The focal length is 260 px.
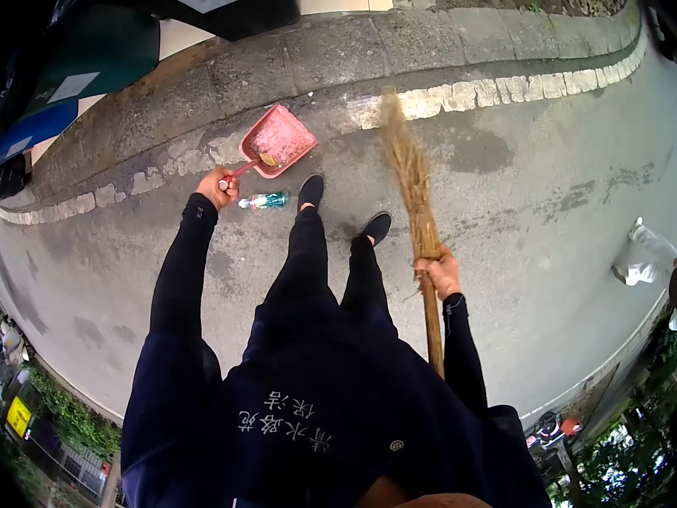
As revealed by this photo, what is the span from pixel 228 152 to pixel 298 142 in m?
0.357

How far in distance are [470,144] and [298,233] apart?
92.7 centimetres

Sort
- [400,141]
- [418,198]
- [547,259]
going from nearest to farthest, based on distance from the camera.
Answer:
[418,198] < [400,141] < [547,259]

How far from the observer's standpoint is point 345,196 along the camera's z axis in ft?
3.881

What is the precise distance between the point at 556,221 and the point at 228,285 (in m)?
2.143

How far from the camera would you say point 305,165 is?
1.140 m

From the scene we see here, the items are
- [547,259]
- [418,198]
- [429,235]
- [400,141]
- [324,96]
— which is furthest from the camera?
[547,259]

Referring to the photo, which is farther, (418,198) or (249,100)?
(249,100)

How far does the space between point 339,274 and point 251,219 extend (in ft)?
1.763

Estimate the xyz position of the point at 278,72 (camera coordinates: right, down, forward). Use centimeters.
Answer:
(-26.8, -78.7, 89.9)

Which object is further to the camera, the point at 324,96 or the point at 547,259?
the point at 547,259

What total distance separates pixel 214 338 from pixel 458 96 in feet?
7.128

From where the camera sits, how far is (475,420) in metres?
0.226

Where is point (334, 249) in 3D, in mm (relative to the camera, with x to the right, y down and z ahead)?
(-18, -23, 1317)

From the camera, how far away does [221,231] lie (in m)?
1.302

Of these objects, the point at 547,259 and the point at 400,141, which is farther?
the point at 547,259

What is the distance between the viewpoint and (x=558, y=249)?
54.16 inches

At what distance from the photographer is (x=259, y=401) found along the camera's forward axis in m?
0.183

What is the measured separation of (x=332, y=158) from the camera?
3.671ft

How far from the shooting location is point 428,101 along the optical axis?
3.239 feet

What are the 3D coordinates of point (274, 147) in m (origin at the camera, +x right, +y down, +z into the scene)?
(-0.292, -0.480, 1.079)

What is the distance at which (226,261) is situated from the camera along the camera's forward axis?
1.368 m

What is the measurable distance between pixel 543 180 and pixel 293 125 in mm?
1412
